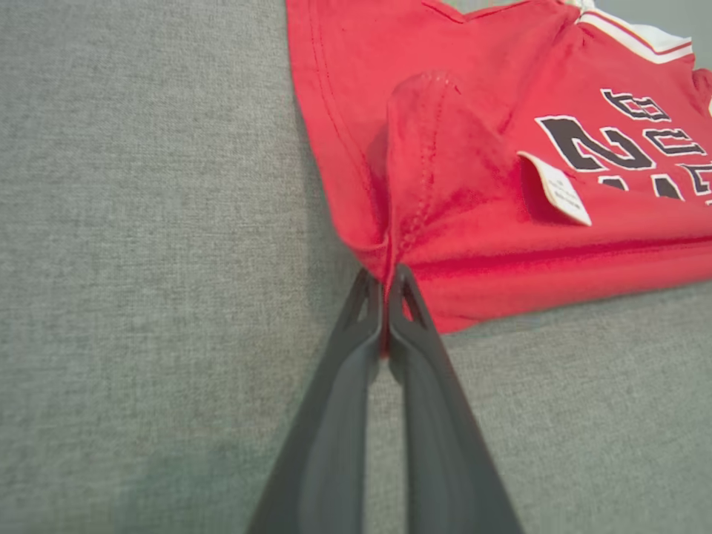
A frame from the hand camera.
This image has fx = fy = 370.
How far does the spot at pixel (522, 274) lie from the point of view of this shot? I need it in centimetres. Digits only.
15.0
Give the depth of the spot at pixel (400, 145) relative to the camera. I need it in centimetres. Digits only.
12.6
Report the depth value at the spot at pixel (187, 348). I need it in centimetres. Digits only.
11.7
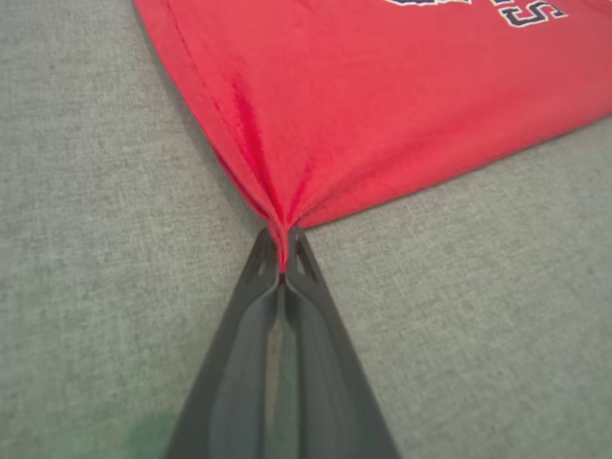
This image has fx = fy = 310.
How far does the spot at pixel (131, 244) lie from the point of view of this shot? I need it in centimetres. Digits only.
8.5
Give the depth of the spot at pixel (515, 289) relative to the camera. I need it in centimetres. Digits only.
11.5
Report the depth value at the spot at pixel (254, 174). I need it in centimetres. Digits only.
10.2
